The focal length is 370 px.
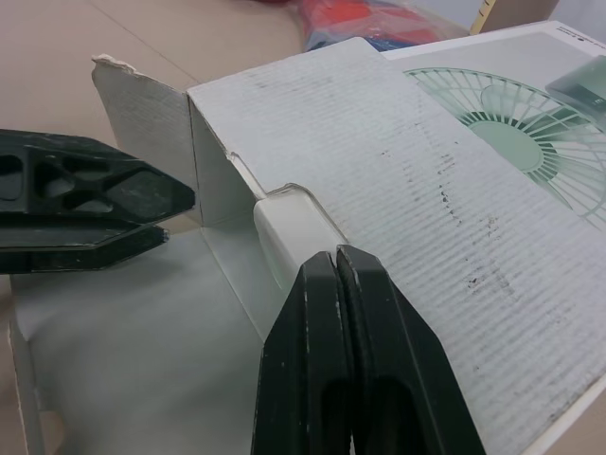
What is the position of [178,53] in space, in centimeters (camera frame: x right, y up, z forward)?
(-10.9, 15.2, 32.0)

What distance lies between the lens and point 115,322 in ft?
0.535

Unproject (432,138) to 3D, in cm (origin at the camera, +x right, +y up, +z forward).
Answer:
(4.7, 3.3, 13.6)

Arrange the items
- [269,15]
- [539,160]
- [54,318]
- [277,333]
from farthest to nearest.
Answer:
[269,15]
[54,318]
[539,160]
[277,333]

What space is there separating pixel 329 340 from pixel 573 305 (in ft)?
0.247

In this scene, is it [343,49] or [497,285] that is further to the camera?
[343,49]

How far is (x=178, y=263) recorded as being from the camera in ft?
0.601

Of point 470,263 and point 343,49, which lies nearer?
point 470,263

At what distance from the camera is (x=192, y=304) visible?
17.1 centimetres

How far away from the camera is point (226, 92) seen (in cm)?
13.9

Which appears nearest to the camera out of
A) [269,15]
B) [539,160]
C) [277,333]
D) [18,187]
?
[277,333]

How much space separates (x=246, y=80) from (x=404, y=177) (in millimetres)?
73

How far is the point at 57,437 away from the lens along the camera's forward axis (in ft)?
0.441

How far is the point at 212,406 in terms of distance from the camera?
0.478 ft

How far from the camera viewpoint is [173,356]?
6.15 inches

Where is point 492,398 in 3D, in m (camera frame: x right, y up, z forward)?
(0.041, -0.037, 0.080)

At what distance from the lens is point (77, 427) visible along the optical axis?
13.7cm

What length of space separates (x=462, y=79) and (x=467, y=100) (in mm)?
18

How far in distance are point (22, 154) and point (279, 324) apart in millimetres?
76

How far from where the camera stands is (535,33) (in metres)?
0.210

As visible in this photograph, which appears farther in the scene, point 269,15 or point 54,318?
point 269,15

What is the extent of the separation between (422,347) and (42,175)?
0.320ft
